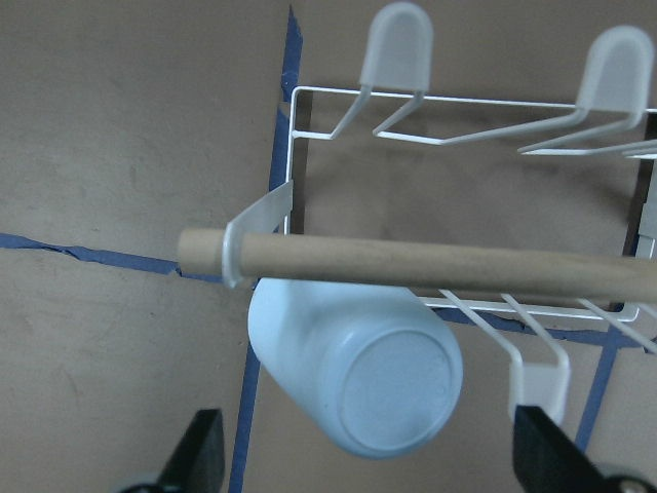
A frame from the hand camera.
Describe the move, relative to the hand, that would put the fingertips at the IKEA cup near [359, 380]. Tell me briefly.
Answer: Roughly 0.3 centimetres left, 1.6 centimetres up and 0.3 centimetres back.
